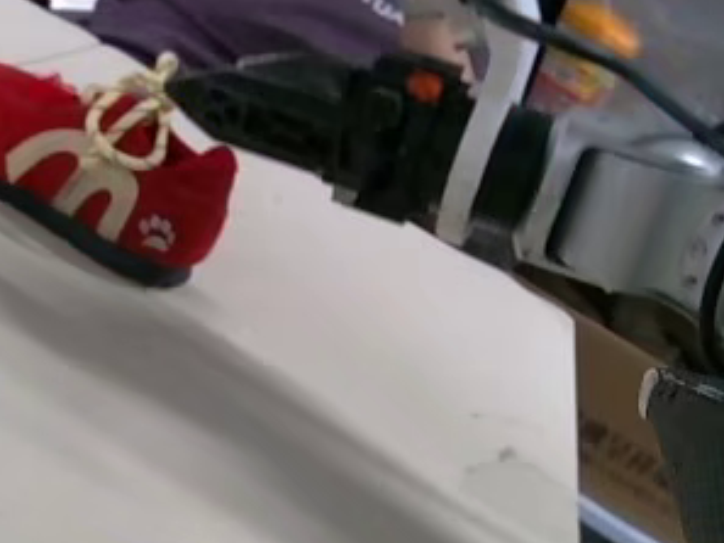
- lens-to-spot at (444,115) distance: 34.9 cm
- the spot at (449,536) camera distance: 35.8 cm
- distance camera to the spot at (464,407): 46.5 cm
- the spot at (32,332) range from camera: 32.6 cm
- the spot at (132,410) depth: 31.7 cm
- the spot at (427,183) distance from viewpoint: 35.3 cm
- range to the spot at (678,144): 35.0 cm
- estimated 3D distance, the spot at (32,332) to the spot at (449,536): 16.9 cm
